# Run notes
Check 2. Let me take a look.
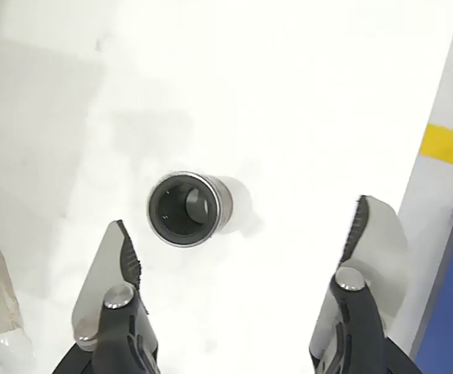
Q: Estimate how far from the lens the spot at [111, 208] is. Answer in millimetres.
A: Measured from the camera, the spot at [111, 208] is 297mm away.
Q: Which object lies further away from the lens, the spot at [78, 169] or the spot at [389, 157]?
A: Between the spot at [78, 169] and the spot at [389, 157], the more distant from the lens is the spot at [78, 169].
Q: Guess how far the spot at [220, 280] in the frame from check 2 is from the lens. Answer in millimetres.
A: From where the picture was taken, the spot at [220, 280] in the frame from check 2 is about 277mm away.
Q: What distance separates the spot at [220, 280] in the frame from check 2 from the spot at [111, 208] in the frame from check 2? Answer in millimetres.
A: The actual distance between the spot at [220, 280] in the frame from check 2 and the spot at [111, 208] in the frame from check 2 is close to 123mm.
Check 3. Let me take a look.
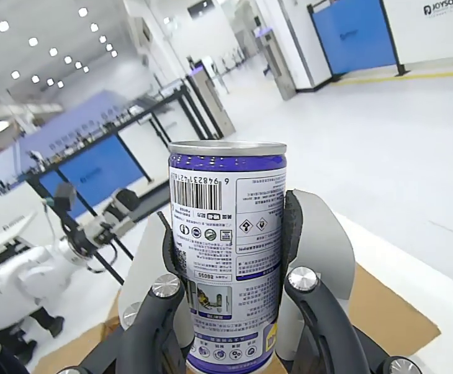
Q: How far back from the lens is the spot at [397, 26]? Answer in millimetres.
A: The spot at [397, 26] appears at a camera distance of 3152mm.
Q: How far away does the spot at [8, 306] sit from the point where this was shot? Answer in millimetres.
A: The camera is separated from the spot at [8, 306] by 621mm.
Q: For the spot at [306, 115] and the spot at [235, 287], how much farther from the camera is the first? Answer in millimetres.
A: In this image, the spot at [306, 115] is behind the spot at [235, 287] by roughly 3642mm.
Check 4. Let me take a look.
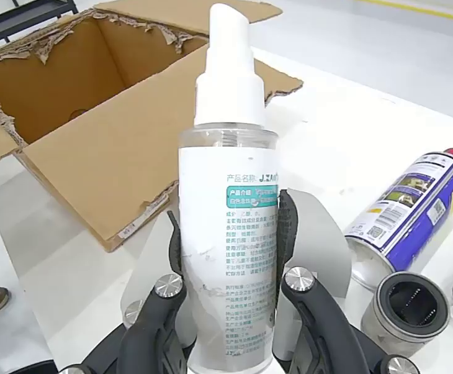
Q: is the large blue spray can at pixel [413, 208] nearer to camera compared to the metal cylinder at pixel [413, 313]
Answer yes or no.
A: no
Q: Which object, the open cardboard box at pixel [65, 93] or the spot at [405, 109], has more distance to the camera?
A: Of the open cardboard box at pixel [65, 93] and the spot at [405, 109], the more remote from the camera is the open cardboard box at pixel [65, 93].
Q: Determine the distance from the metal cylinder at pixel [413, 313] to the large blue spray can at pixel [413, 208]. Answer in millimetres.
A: The 3D distance between the metal cylinder at pixel [413, 313] and the large blue spray can at pixel [413, 208] comes to 95mm.
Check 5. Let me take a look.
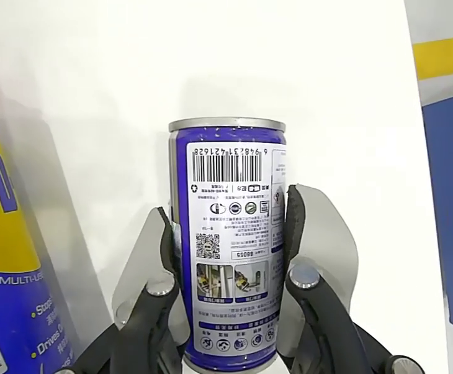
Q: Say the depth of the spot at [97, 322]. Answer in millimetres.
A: The estimated depth of the spot at [97, 322] from the camera is 153mm.
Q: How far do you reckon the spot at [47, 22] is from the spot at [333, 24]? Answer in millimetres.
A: The segment joining the spot at [47, 22] and the spot at [333, 24] has a length of 125mm.
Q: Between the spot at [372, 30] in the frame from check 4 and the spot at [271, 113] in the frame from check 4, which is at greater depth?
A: Of the spot at [372, 30] in the frame from check 4 and the spot at [271, 113] in the frame from check 4, the one sitting further away is the spot at [372, 30] in the frame from check 4.
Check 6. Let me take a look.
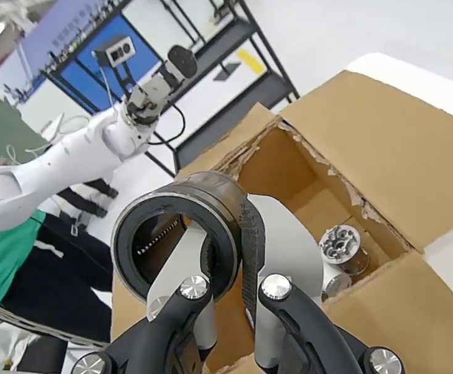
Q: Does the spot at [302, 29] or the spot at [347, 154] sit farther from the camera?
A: Of the two, the spot at [302, 29] and the spot at [347, 154], the farther is the spot at [302, 29].
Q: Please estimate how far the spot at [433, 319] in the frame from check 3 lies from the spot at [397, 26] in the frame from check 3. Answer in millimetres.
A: Measured in 3D, the distance from the spot at [433, 319] in the frame from check 3 to the spot at [397, 26] in the frame from check 3 is 3710mm.
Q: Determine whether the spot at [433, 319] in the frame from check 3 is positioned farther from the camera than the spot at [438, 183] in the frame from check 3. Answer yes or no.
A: no
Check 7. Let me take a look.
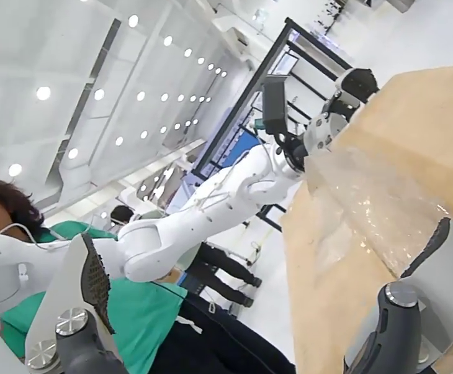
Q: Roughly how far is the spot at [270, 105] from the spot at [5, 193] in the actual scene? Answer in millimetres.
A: Going straight from the spot at [270, 105] to the spot at [5, 193] covers 651mm.
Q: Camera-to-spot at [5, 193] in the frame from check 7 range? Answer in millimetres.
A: Looking through the camera, the spot at [5, 193] in the frame from check 7 is about 719mm away.
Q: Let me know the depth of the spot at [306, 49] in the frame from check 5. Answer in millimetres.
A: The spot at [306, 49] in the frame from check 5 has a depth from the camera of 138mm.
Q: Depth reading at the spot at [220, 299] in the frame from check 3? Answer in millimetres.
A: In camera coordinates, the spot at [220, 299] in the frame from check 3 has a depth of 115mm.
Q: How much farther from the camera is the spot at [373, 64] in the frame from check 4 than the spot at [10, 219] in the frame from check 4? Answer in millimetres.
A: The depth offset of the spot at [373, 64] in the frame from check 4 relative to the spot at [10, 219] in the frame from check 4 is 1436mm.
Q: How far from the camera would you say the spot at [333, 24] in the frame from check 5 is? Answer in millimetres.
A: Measured from the camera, the spot at [333, 24] in the frame from check 5 is 137mm away.
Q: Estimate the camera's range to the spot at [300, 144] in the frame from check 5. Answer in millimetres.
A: Seen from the camera, the spot at [300, 144] in the frame from check 5 lies at a depth of 141mm.
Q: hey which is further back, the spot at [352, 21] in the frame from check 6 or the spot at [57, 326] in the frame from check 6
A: Ranking the spot at [352, 21] in the frame from check 6 and the spot at [57, 326] in the frame from check 6 by depth, the farther comes out as the spot at [352, 21] in the frame from check 6.
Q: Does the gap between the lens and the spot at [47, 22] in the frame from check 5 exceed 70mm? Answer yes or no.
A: yes
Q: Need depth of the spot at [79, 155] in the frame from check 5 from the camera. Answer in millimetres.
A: The depth of the spot at [79, 155] in the frame from check 5 is 143mm.
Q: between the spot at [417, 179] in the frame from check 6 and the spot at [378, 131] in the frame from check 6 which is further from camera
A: Of the two, the spot at [417, 179] in the frame from check 6 and the spot at [378, 131] in the frame from check 6, the farther is the spot at [378, 131] in the frame from check 6.
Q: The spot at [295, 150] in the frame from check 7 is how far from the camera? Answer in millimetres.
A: Relative to the camera, the spot at [295, 150] in the frame from check 7 sits at a depth of 468mm.
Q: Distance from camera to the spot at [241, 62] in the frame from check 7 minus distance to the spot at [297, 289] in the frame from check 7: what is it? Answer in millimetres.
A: Seen from the camera, the spot at [241, 62] in the frame from check 7 lies further off than the spot at [297, 289] in the frame from check 7 by about 5458mm.
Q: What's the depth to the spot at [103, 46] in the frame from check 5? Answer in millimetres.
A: Looking through the camera, the spot at [103, 46] in the frame from check 5 is about 139mm away.
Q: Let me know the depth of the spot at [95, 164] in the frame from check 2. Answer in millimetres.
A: Relative to the camera, the spot at [95, 164] in the frame from check 2 sits at a depth of 301mm.
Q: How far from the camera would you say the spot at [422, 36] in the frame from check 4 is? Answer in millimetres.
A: Along the camera's viewing axis, the spot at [422, 36] in the frame from check 4 is 2062mm out.
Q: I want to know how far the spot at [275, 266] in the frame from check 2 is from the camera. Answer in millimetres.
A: The distance from the camera to the spot at [275, 266] in the frame from check 2 is 269mm.
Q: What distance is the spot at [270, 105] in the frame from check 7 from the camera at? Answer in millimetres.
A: The camera is separated from the spot at [270, 105] in the frame from check 7 by 404mm.
